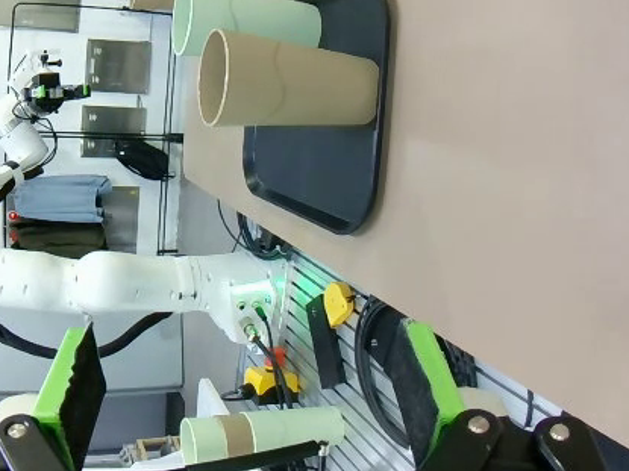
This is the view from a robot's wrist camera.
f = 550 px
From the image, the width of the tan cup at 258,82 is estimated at three inches.
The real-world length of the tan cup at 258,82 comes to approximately seven inches.
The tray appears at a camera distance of twenty-four inches.
